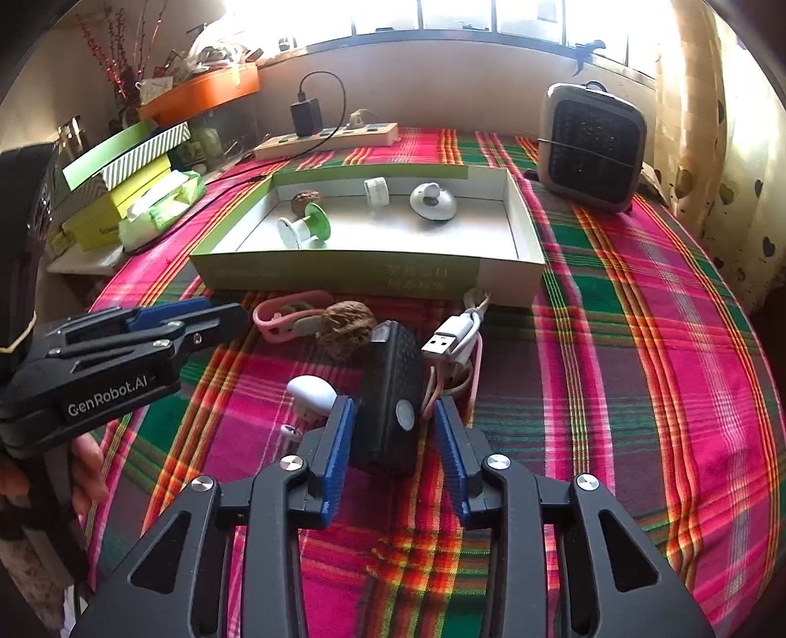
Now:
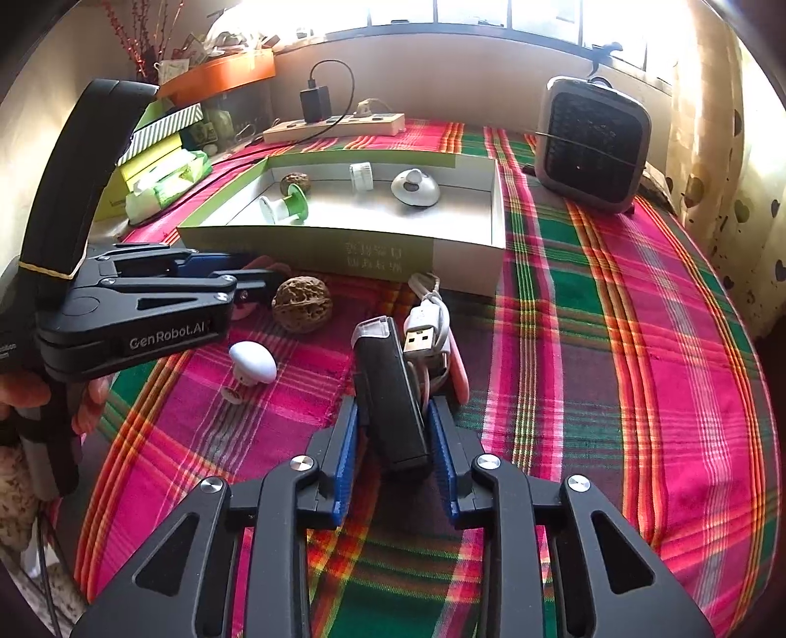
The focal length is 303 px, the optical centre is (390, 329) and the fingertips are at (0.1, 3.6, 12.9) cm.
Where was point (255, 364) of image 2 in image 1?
[318, 398]
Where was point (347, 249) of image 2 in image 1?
[389, 271]
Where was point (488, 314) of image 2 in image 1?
[529, 324]
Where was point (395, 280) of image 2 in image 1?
[436, 298]
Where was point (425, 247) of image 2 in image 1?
[467, 265]
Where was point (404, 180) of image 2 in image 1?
[422, 194]
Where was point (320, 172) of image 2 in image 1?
[328, 188]
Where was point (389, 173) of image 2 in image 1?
[403, 188]
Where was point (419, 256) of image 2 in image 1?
[460, 274]
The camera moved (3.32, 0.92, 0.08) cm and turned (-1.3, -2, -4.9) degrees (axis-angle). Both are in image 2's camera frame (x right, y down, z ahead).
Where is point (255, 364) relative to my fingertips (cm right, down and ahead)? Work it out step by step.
Same point in image 1: (318, 398)
Lens distortion: too large to triangulate
Depth ≈ 12.5 cm
Right of the camera ≈ -6.0 cm
Down from the camera ≈ 1.6 cm
Offset = (right, down, depth) - fingertips = (-6.0, 1.6, 12.5) - (0.1, 3.6, 12.9) = (-6.1, -2.0, -0.4) cm
If I closed now, would that point be between the fingertips? no
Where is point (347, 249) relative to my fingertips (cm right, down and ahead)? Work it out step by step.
Same point in image 1: (389, 271)
Lens distortion: small
Corrected for the turn = (389, 271) rotated by (1.3, 2, 4.9) degrees = (405, 264)
Parallax in x = 405 - 347 = 58 px
Pixels from centre = 405 - 390 = 15 px
Depth = (focal length × move right - pixels from centre × move ahead) / parallax = (303 × 3.32 - 15 × 0.08) / 58 = (1005.96 - 1.2) / 58 = 1004.76 / 58 = 17.3 cm
Right of the camera ≈ -2.6 cm
Down from the camera ≈ -4.8 cm
Offset = (right, down, depth) - fingertips = (-2.6, -4.8, 17.3) - (0.1, 3.6, 12.9) = (-2.7, -8.4, 4.4) cm
If I closed now, would that point be between the fingertips? no
